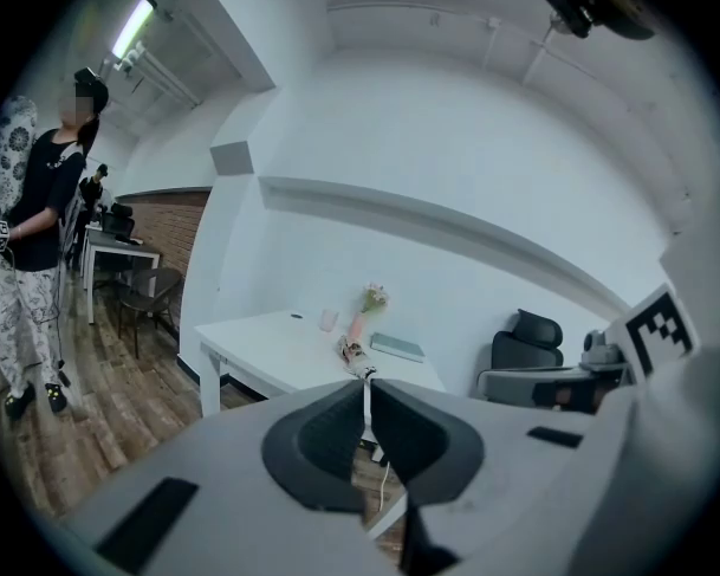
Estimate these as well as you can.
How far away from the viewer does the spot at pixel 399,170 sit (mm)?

783 millimeters.

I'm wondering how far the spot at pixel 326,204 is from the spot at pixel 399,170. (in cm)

45.7 centimeters.

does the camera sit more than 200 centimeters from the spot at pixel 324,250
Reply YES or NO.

NO.

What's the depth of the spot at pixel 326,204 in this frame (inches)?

39.5 inches.

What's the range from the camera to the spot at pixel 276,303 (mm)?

1045 millimeters.

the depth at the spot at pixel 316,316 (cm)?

99.8 centimeters.

